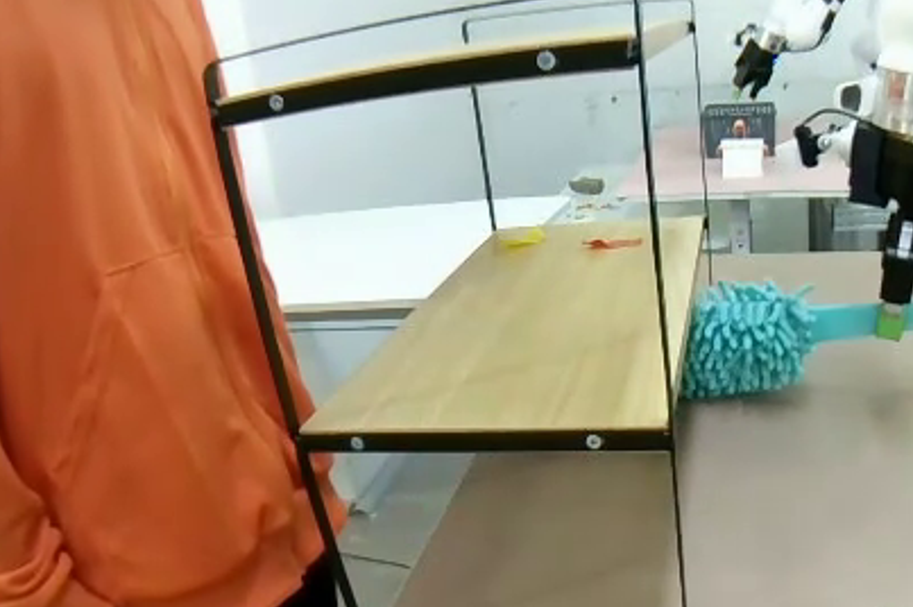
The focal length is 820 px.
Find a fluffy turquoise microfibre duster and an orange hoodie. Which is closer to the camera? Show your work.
Fluffy turquoise microfibre duster: pixel (751, 334), depth ≈ 71.6 cm
Orange hoodie: pixel (53, 315), depth ≈ 50.6 cm
Depths: 50.6 < 71.6
Answer: orange hoodie
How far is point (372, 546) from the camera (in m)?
2.07
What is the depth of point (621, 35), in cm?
30.9
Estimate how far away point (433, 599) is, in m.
0.54
